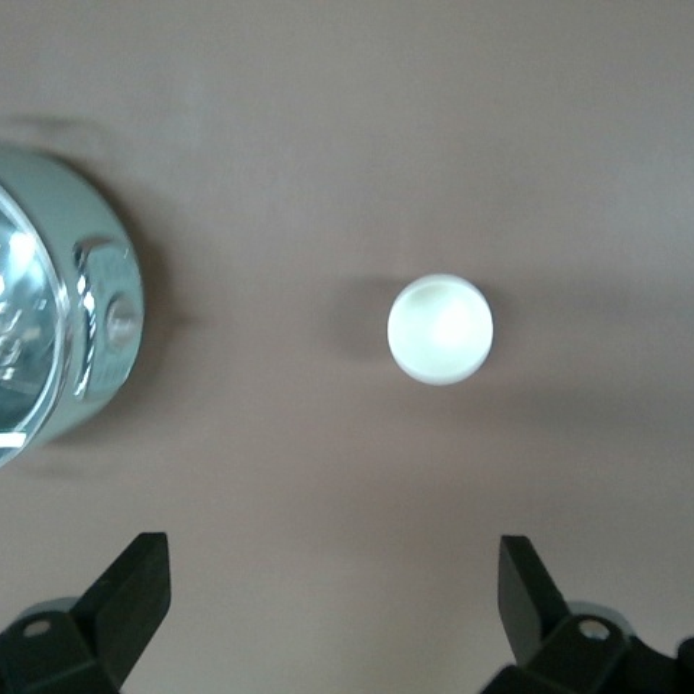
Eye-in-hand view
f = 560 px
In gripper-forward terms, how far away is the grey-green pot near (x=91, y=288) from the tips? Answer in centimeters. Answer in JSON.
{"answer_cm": 23.2}
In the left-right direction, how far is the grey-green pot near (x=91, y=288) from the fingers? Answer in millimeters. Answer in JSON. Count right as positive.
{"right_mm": -183}
